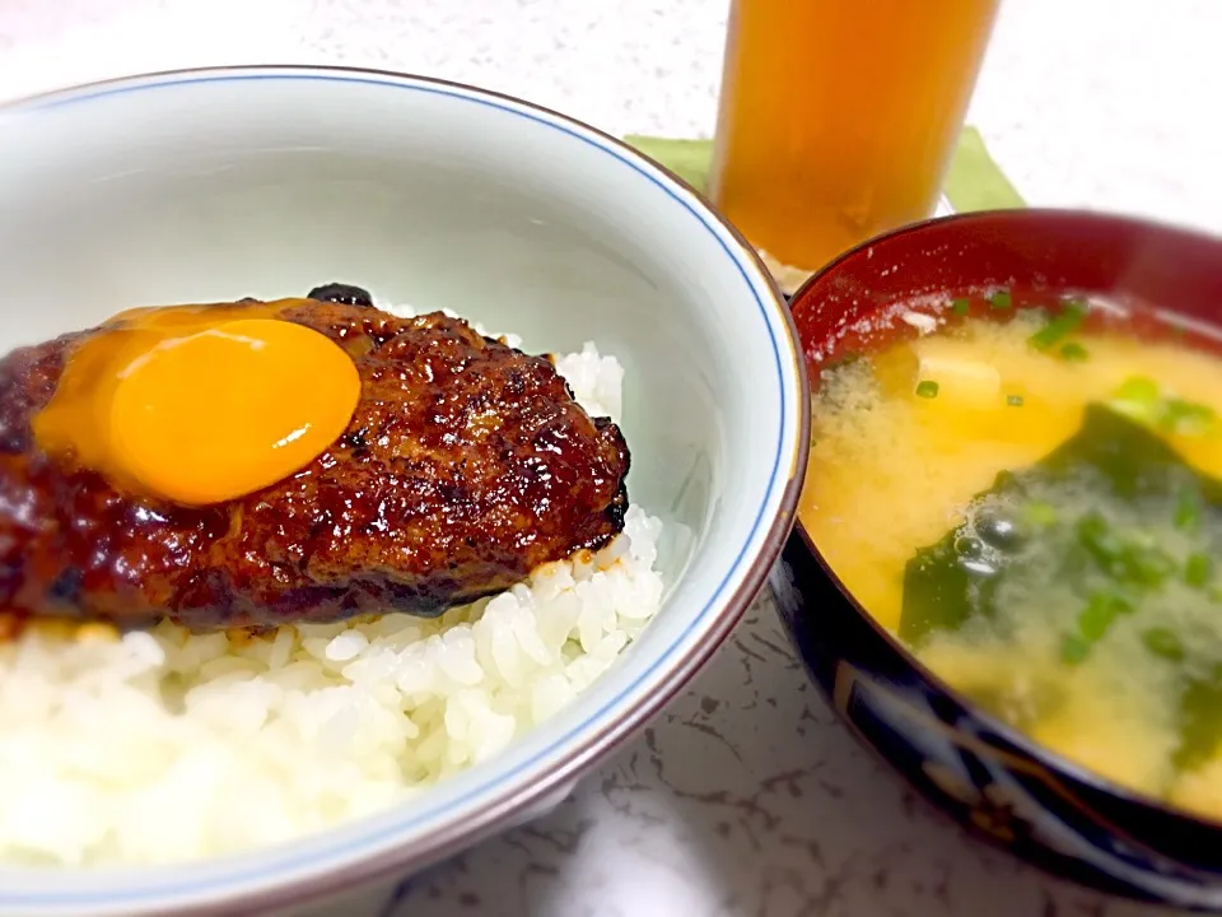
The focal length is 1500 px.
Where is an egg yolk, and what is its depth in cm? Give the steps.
Position in the image: (199, 400)
Edge pixels: (36, 418), (359, 385)
Apparent span = sqrt((359 - 36)**2 + (418 - 385)**2) = 325 px
Real span ~ 5.3 cm
Depth = focal length * real span / apparent span = 1500 * 5.3 / 325 = 24.5 cm
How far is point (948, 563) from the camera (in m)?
0.269
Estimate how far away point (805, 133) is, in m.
0.333
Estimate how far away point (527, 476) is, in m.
0.246
